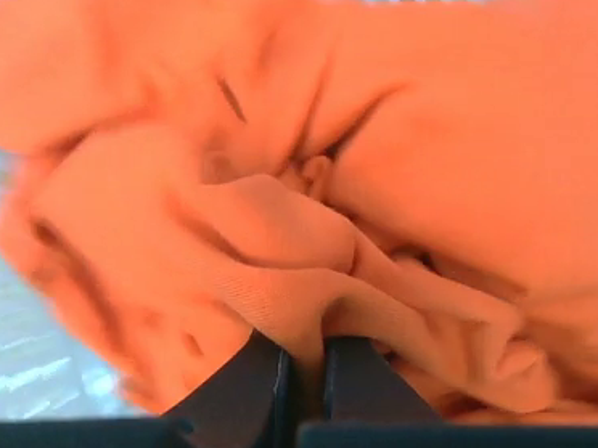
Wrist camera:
So how far is the orange-red t-shirt @ (516, 190) from the spot at (349, 329)? In millimeters, please.
67 mm
which is nearer, the orange-red t-shirt @ (516, 190) or the spot at (86, 97)
The orange-red t-shirt @ (516, 190)
What's the distance from my viewpoint to the spot at (587, 291)? In millimeters, please.
153 mm
Find the depth of the spot at (470, 39). In millimeters, please.
176 mm
Tell me which of the spot at (339, 357) and the spot at (254, 435) sits nearer to the lens.
The spot at (254, 435)
